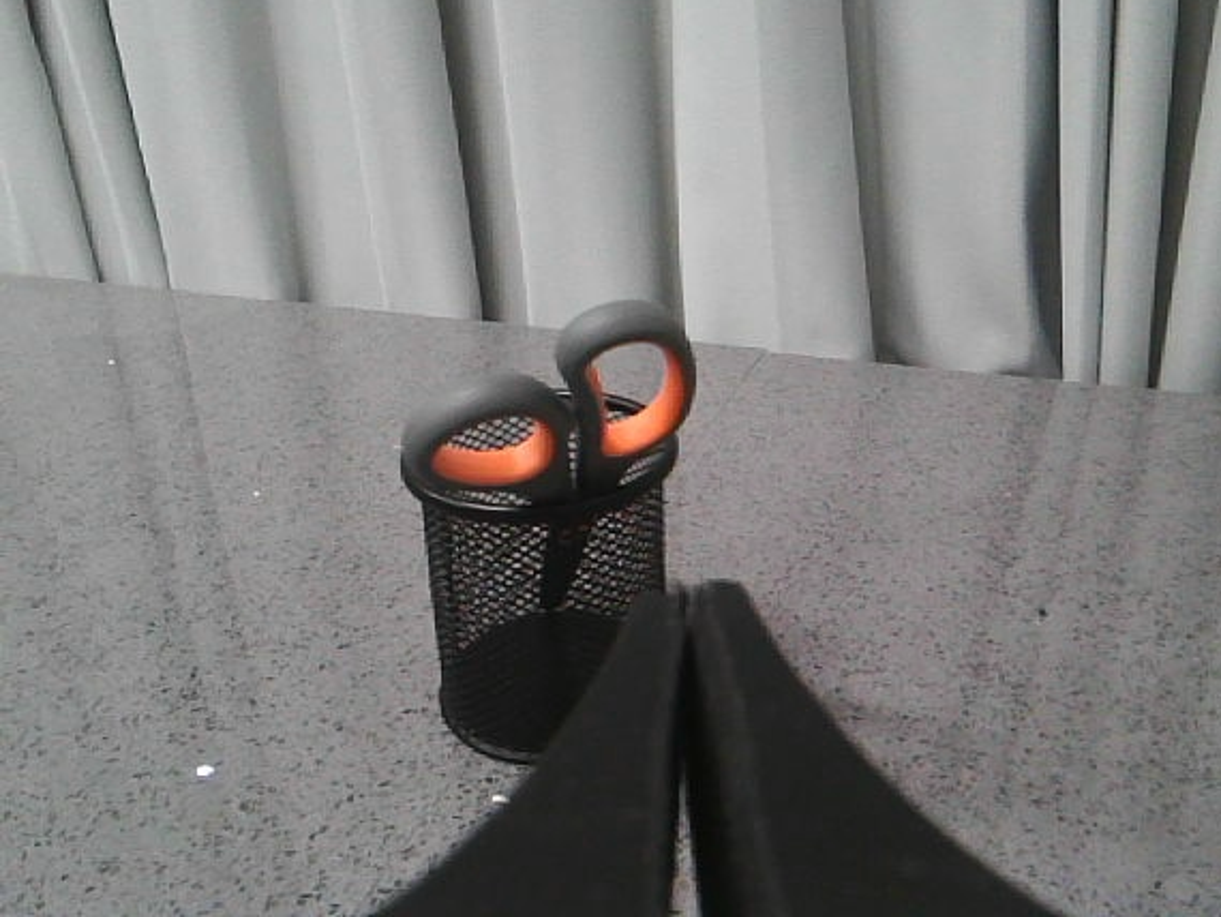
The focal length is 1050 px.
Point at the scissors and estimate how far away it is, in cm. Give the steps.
Position in the image: (536, 468)
Edge pixels: (453, 488), (689, 348)
Size in the image = sqrt((689 - 453)**2 + (488 - 348)**2) = 274 px
Real size ~ 7.3 cm
Distance = focal length * real size / size in the image = 1050 * 7.3 / 274 = 28.0 cm
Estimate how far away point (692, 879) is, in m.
0.100
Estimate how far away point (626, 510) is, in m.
0.318
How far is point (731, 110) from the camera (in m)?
0.634
